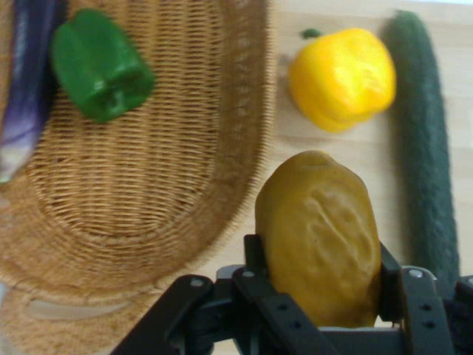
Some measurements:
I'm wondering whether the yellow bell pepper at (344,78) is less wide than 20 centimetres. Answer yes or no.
Yes.
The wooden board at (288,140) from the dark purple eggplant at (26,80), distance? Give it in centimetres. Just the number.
23.3
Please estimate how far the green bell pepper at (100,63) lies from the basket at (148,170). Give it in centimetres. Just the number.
10.0
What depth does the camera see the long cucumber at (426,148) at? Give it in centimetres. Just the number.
36.1
